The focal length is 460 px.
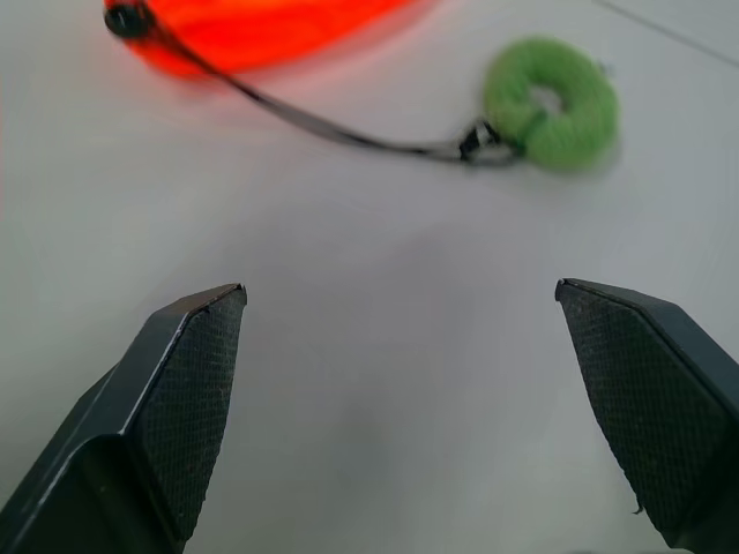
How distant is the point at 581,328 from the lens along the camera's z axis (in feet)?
0.305

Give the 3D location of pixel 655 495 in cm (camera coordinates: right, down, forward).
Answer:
(4.4, 3.3, 6.8)

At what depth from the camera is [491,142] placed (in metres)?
0.219

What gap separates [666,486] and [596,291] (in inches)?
1.40

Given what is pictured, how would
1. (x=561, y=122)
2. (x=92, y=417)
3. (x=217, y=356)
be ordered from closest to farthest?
(x=92, y=417) < (x=217, y=356) < (x=561, y=122)

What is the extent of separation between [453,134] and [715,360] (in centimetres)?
17.7

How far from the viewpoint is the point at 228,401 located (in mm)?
89

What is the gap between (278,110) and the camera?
8.61 inches

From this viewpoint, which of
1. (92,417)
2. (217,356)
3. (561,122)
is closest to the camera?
(92,417)

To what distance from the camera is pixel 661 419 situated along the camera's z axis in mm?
67

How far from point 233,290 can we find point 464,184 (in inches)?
5.32

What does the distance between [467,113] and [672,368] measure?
19.0 centimetres

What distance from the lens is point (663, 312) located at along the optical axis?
2.89 inches

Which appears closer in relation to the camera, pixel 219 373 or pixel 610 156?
pixel 219 373

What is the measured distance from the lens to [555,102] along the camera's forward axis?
22.8 cm

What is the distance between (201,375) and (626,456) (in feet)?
0.235

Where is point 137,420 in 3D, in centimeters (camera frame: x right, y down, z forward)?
(-2.9, 1.9, 5.8)

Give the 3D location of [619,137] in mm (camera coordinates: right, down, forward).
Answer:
(127, -69, 227)

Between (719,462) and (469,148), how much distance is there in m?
0.177

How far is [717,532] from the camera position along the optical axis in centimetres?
6.0

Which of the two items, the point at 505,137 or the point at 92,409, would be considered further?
the point at 505,137

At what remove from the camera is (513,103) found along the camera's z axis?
220mm
